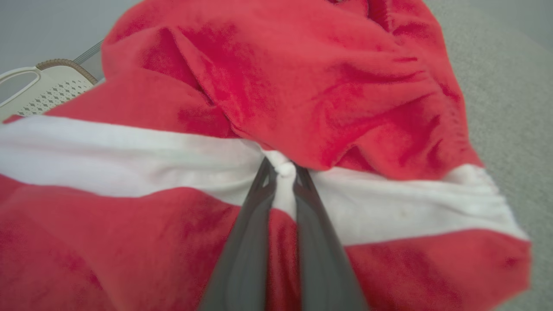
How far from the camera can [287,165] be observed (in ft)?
0.29

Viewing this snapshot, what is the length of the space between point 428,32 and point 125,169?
7.07 inches

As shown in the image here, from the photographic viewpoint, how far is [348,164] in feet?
0.31

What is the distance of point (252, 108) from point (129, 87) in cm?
5.5

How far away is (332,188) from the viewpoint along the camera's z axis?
89mm

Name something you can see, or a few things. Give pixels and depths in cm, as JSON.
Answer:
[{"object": "white perforated basket", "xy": [42, 86], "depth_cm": 42.0}, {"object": "garment", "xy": [328, 86], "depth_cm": 9.1}]

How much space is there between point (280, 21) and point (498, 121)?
0.14 metres

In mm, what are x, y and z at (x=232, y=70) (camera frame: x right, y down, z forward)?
(-21, -37, 99)

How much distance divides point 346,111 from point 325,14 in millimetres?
49

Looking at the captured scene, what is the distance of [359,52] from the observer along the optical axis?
0.301 feet

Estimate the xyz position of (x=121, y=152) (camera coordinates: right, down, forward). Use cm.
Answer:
(-6.8, 0.2, 9.1)

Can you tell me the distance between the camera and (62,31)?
42.5cm

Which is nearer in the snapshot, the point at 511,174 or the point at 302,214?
the point at 302,214

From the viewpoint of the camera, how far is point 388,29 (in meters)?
0.11

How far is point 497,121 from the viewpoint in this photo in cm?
11.8

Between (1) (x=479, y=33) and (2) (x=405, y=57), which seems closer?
(2) (x=405, y=57)

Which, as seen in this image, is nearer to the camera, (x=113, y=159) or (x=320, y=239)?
(x=320, y=239)

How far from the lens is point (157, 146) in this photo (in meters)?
0.09
